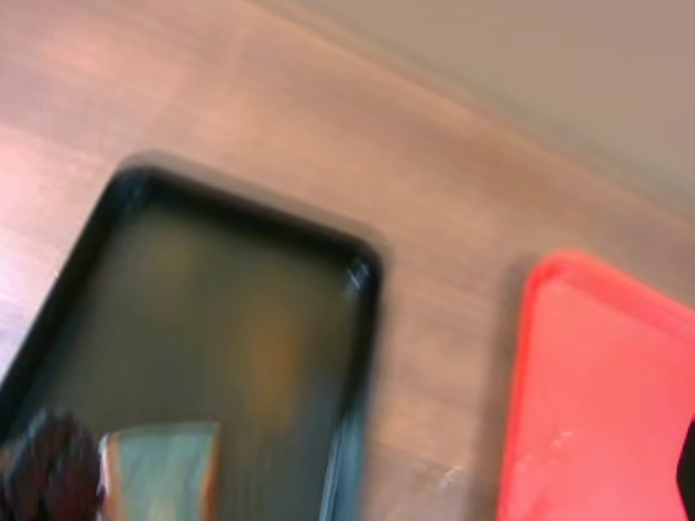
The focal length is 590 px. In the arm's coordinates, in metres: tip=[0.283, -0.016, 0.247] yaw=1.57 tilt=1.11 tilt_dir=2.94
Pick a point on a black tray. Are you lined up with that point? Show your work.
Black tray: at (207, 316)
Spot straight below the gripper: below the image
Offset right in the image: about -0.015 m
Offset up in the image: about 0.144 m
Image right, in the arm's axes = (cos(yaw), sin(yaw)) = (cos(1.57), sin(1.57)) = (0.001, 1.000)
Image up, in the arm's axes = (-sin(yaw), cos(yaw)) = (-1.000, 0.001)
Move = offset right * image right + offset up * image up = -0.015 * (0.001, 1.000) + 0.144 * (-1.000, 0.001) = (-0.144, -0.015) m
Target = tip + move = (0.283, -0.016) + (-0.144, -0.015) = (0.139, -0.031) m
Length of the move = sqrt((-0.144)^2 + (-0.015)^2) = 0.145 m
Lined up (within 0.02 m)? 0.145 >= 0.02, so no
